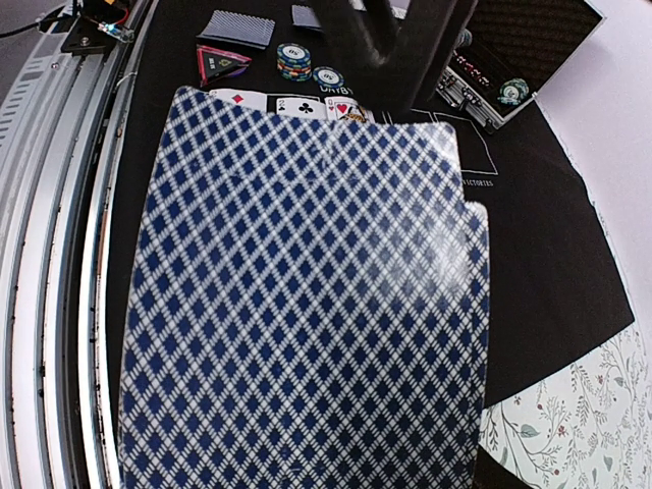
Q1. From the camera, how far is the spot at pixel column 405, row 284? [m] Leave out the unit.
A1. 0.062

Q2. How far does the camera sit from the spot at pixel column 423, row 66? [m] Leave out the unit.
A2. 0.080

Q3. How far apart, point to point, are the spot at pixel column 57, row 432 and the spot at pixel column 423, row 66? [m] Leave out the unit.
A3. 0.287

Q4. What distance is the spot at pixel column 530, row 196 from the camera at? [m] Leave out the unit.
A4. 0.419

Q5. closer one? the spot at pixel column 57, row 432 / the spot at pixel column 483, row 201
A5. spot at pixel column 57, row 432

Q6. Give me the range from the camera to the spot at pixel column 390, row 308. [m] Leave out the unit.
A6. 0.061

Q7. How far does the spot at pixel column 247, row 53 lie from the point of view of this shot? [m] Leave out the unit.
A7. 0.363

